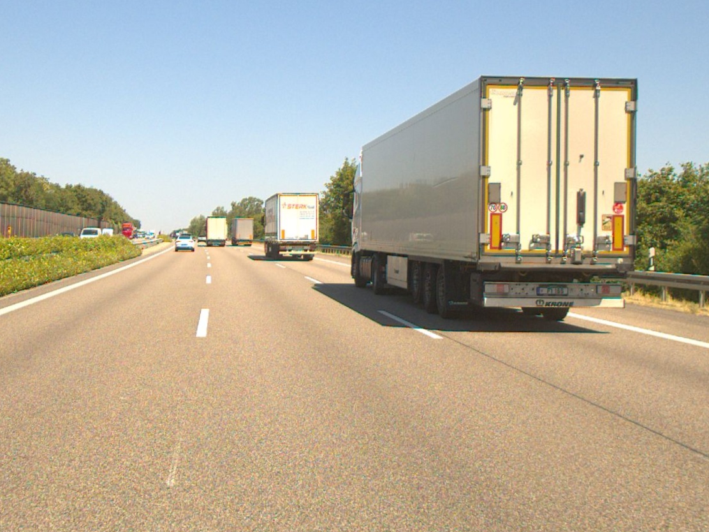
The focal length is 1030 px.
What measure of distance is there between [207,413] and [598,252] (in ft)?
28.5

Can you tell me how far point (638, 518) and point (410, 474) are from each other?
59.9 inches

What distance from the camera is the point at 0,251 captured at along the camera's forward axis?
29543mm

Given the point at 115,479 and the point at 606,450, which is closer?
the point at 115,479

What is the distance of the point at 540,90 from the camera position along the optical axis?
52.4 ft

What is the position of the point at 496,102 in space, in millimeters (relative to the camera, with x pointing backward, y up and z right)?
(-16067, 2405, 2178)

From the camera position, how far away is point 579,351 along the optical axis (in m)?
14.6

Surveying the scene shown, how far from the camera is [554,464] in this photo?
7281 millimetres

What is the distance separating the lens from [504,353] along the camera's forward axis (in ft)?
46.1

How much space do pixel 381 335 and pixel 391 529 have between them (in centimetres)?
1072

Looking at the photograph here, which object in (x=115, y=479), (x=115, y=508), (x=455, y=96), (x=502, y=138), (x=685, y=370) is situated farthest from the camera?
(x=455, y=96)

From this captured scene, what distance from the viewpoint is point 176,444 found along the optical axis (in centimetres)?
777

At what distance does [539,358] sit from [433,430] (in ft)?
17.8

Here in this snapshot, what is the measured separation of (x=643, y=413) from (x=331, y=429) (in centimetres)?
292

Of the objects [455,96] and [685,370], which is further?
[455,96]

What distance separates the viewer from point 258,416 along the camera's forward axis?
28.8 ft

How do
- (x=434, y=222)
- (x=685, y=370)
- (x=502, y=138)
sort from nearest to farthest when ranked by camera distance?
1. (x=685, y=370)
2. (x=502, y=138)
3. (x=434, y=222)

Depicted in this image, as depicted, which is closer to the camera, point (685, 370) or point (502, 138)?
point (685, 370)

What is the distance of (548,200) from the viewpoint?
16044 millimetres

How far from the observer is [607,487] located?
6705 mm

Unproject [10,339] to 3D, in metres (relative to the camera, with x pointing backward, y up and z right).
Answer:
(-14.84, -1.04, -5.06)

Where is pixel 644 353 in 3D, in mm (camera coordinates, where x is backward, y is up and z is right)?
(-14457, -1120, 3924)

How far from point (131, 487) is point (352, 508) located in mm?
1387
